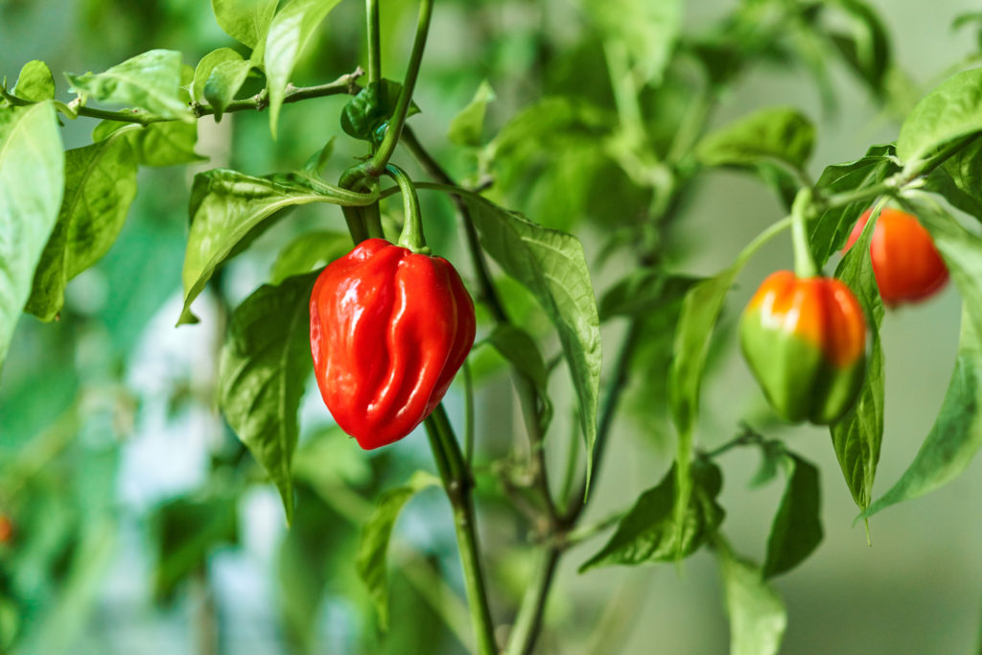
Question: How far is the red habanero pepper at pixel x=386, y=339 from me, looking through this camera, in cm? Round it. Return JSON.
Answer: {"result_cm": 26}

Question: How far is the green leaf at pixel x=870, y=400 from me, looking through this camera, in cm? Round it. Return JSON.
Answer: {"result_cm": 26}

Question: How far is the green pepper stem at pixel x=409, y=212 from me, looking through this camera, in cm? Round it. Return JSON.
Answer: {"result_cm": 27}

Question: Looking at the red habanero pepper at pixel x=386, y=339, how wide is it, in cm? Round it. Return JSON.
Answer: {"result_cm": 4}

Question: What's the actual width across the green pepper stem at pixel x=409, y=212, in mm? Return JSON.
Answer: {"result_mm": 3}

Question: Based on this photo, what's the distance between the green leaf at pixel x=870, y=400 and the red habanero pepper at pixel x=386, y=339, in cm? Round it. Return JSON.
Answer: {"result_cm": 11}

